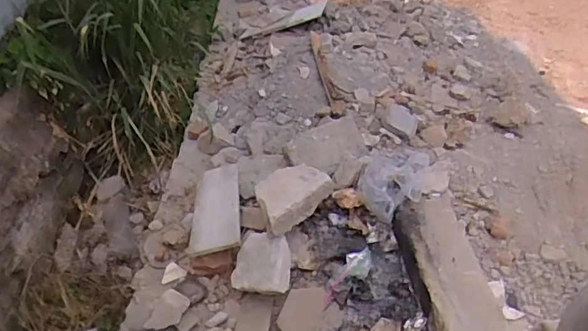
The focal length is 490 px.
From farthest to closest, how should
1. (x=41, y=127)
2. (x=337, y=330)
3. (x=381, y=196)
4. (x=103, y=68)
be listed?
1. (x=103, y=68)
2. (x=41, y=127)
3. (x=381, y=196)
4. (x=337, y=330)

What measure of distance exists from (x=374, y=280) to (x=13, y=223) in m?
1.561

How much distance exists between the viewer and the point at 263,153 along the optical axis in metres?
2.170

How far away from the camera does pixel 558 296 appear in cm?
173.6

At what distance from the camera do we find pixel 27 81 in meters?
2.277

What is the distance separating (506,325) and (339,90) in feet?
4.106

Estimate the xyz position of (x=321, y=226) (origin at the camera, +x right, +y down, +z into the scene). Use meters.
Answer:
(0.102, 0.225, 1.804)

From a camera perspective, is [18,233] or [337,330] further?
[18,233]

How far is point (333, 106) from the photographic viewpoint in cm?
227.4

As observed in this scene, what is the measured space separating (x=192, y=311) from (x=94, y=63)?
5.303ft

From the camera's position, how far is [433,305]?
154.0cm

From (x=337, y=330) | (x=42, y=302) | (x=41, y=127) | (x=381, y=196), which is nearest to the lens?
(x=337, y=330)

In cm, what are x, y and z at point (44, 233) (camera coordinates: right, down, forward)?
(-119.0, 32.5, 237.7)

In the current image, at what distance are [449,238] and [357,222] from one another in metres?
0.346

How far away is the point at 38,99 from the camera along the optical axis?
2.361 meters

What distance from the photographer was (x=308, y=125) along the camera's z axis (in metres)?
2.272

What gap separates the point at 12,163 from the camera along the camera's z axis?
217.3 cm

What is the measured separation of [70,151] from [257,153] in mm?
1124

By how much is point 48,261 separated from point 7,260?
0.910ft

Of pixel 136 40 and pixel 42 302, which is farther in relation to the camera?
pixel 136 40

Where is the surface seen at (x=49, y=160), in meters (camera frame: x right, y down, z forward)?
(-1.226, -0.024, 2.492)

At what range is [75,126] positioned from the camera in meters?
2.635

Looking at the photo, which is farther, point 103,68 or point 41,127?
point 103,68
